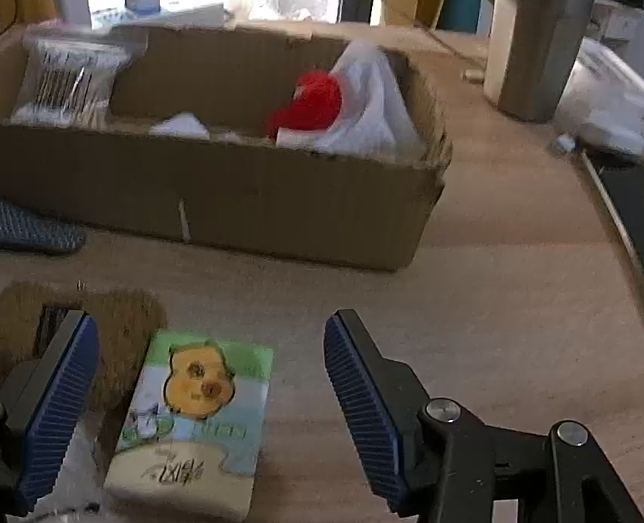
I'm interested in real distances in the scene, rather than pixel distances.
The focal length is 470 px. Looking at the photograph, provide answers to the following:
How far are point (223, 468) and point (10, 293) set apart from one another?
0.110 meters

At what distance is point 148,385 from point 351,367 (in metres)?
0.082

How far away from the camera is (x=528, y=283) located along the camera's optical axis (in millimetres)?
242

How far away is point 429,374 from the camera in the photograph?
19.9 cm

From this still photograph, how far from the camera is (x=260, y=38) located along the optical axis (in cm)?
26.2

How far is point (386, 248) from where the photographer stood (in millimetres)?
217

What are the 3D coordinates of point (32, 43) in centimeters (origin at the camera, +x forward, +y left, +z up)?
(23.6, 18.3, 14.0)

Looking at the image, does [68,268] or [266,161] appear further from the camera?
[68,268]

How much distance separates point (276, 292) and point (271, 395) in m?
0.053

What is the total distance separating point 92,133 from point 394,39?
390 millimetres

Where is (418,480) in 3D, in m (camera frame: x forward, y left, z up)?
(0.073, -0.018, -0.038)

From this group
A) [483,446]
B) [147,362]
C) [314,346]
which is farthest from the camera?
[314,346]

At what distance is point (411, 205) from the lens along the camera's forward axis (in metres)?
0.194

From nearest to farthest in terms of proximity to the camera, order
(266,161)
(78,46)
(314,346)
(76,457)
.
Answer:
(76,457) → (266,161) → (314,346) → (78,46)

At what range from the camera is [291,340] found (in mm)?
201

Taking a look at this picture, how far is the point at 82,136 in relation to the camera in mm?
171

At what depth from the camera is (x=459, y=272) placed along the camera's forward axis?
24.2 centimetres

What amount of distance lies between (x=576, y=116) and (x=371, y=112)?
0.236 metres

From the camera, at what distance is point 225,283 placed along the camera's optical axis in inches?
8.55

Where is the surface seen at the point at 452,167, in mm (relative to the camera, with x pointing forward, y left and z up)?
(306, -91, 61)

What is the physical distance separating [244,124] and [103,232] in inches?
4.88

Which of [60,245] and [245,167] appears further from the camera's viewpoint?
[60,245]

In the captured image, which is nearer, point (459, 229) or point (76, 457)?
point (76, 457)
